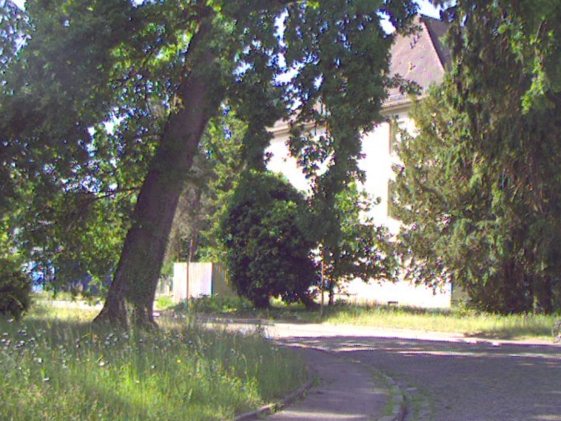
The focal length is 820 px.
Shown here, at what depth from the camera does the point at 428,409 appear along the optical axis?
35.2 ft

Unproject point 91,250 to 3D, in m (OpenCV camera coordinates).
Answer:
(-4.61, 0.94, 19.60)

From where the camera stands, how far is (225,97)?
14.6 m

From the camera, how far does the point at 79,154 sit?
734 inches

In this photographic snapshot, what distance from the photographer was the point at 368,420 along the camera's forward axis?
357 inches

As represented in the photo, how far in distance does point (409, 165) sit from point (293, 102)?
23.8 metres

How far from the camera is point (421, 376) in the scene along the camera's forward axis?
1444 cm

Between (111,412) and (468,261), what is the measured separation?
27.0m

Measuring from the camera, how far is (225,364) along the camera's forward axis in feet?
33.9

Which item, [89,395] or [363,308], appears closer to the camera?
[89,395]

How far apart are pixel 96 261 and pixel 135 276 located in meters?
1.04

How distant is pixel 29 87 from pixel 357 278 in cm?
3786

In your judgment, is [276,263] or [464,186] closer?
[464,186]

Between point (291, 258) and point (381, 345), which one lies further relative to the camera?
point (291, 258)

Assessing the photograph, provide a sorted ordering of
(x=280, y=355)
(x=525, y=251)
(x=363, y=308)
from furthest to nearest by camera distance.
(x=363, y=308) → (x=525, y=251) → (x=280, y=355)

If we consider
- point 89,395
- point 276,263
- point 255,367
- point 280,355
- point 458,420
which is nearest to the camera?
point 89,395

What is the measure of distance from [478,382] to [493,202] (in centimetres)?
1965

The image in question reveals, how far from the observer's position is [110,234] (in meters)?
23.0

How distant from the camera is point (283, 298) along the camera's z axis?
3868cm

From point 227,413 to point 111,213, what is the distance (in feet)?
48.7

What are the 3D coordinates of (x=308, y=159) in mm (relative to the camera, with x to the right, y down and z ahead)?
(423, -803, 13931)

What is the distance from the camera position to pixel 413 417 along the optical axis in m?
9.88

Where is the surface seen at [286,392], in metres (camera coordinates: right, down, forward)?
(0.07, 2.25, 10.54)
